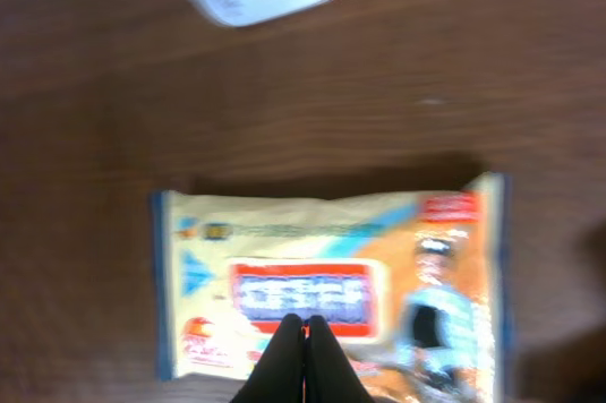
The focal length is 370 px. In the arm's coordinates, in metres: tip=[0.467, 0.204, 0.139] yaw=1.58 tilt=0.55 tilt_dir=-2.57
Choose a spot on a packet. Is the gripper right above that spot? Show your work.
Packet: at (382, 260)
Going straight down, the gripper lands at: (366, 267)
Offset right in the image ≈ 0.009 m
Offset up in the image ≈ 0.004 m
Image right, in the arm's axes = (cos(yaw), sin(yaw)) = (cos(1.58), sin(1.58)) = (-0.009, 1.000)
Image up, in the arm's axes = (-sin(yaw), cos(yaw)) = (-1.000, -0.009)
Move = offset right × image right + offset up × image up = 0.009 × (-0.009, 1.000) + 0.004 × (-1.000, -0.009) = (-0.004, 0.009) m
Goal = tip + move = (0.467, 0.204) + (-0.004, 0.009) = (0.463, 0.213) m
Length of the move = √((-0.004)² + 0.009²) = 0.010 m
Lined up (within 0.02 m)? 0.010 < 0.02, so yes
